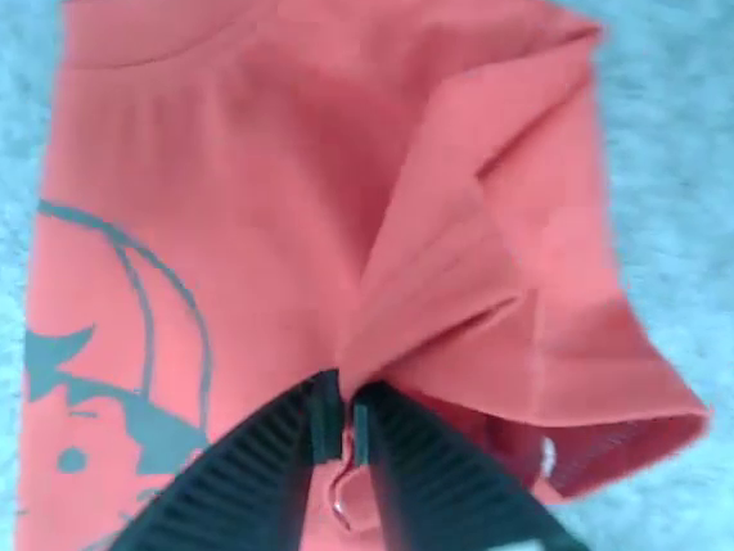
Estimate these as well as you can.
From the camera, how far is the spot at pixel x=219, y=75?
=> I'd estimate 142 mm.
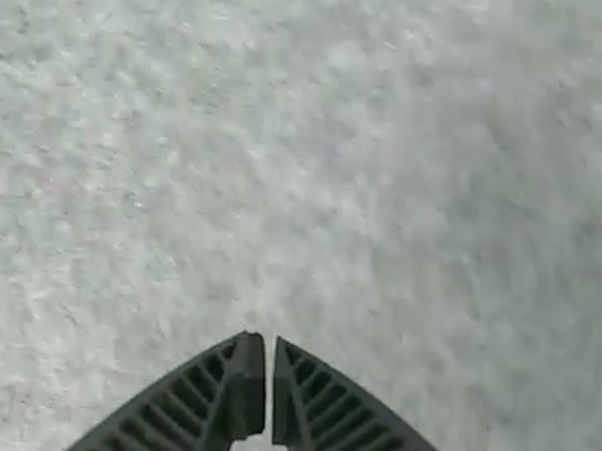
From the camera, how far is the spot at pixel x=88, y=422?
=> I'd estimate 243 mm.
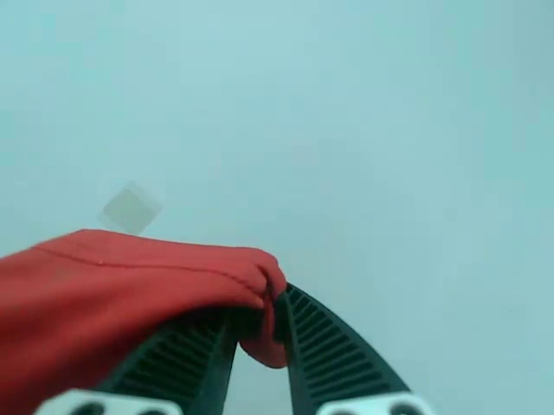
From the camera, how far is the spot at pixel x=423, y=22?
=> I'd estimate 340 mm.
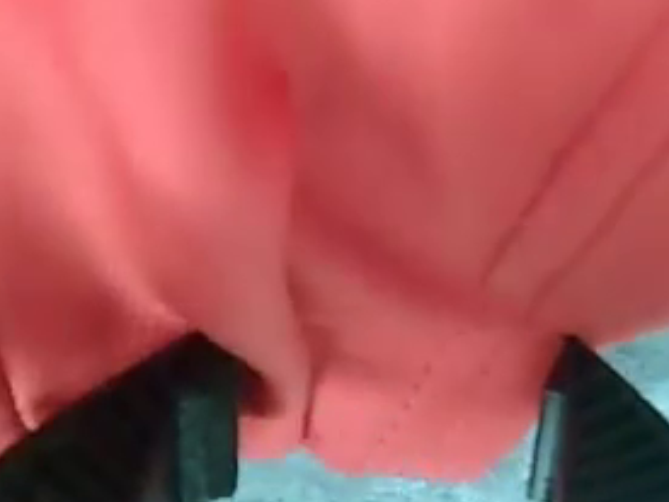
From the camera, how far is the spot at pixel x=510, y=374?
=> I'd estimate 123 mm.
